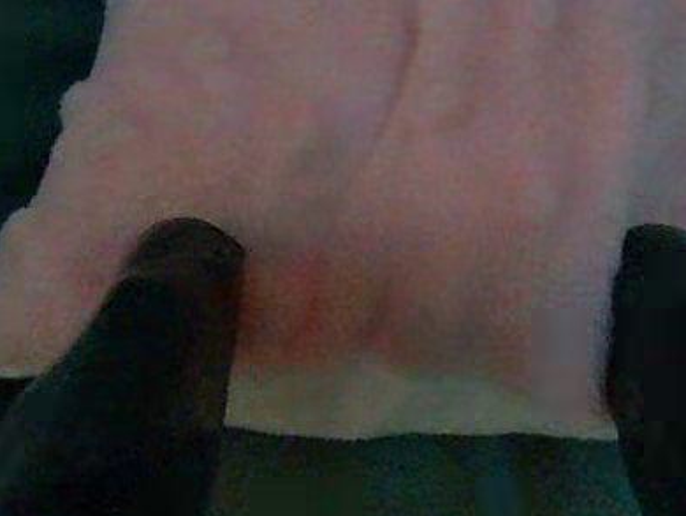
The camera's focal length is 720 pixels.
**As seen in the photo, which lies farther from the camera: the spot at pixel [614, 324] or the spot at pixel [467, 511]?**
the spot at pixel [467, 511]

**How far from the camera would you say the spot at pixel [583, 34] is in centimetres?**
approx. 9.6 centimeters

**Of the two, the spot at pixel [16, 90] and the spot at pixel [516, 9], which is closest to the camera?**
the spot at pixel [516, 9]

